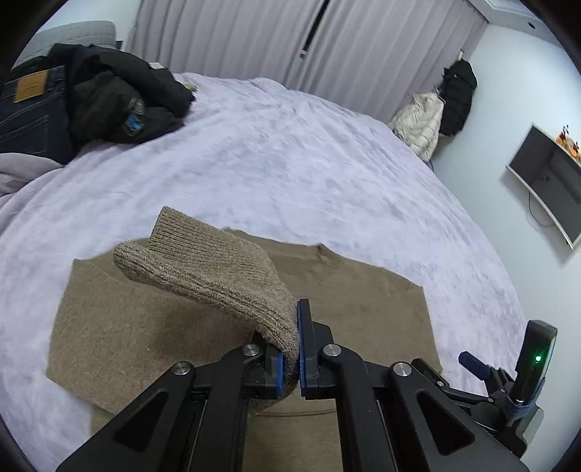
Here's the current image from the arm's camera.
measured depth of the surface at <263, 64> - 122.1 cm.
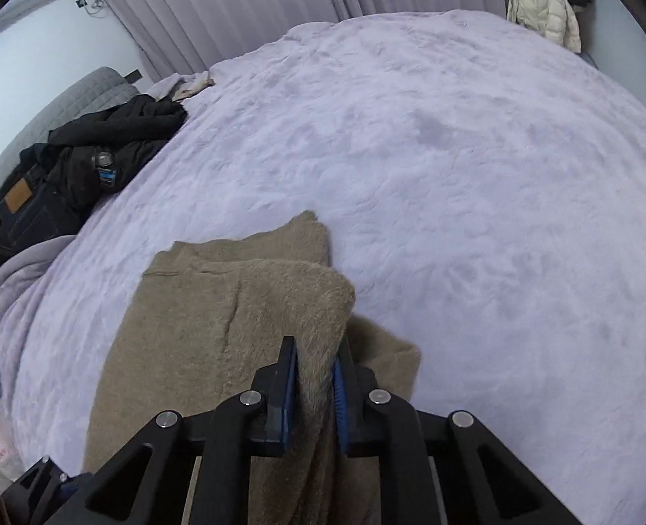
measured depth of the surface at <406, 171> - 20.9 cm.
